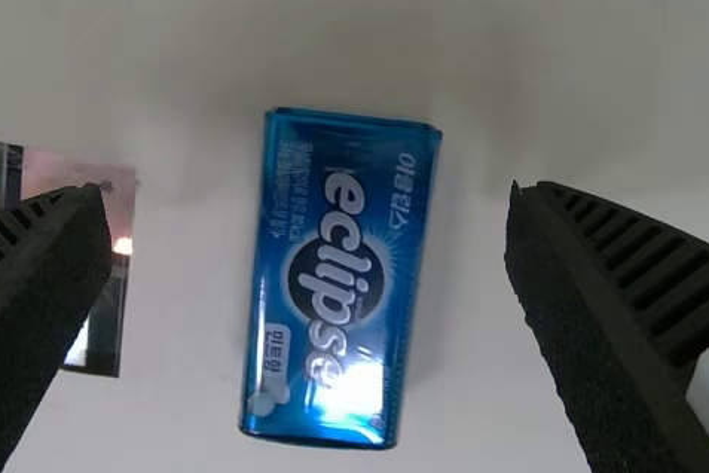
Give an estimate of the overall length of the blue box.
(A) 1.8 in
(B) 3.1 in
B
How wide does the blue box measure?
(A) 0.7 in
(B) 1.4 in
B
